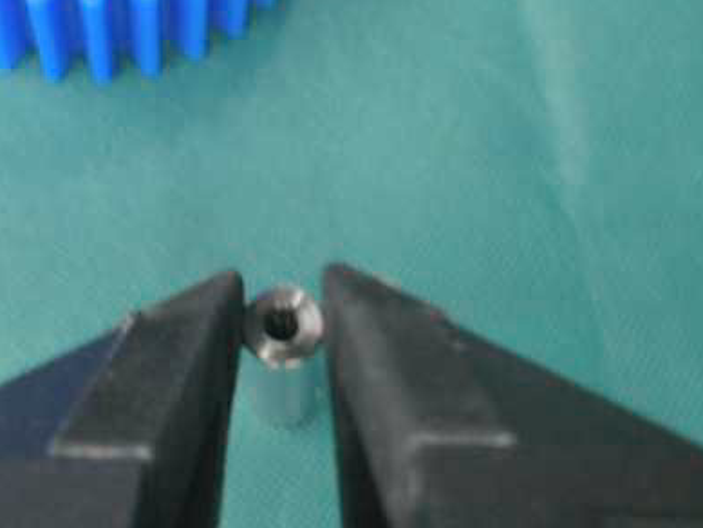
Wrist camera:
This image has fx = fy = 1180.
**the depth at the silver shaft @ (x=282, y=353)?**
~15.8 centimetres

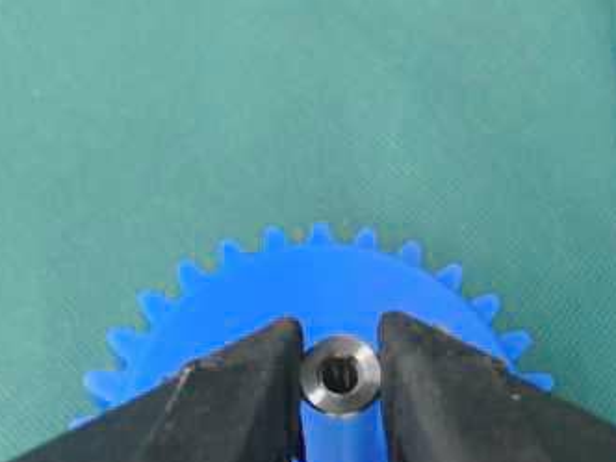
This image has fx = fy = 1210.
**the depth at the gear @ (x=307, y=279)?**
~20.3 centimetres

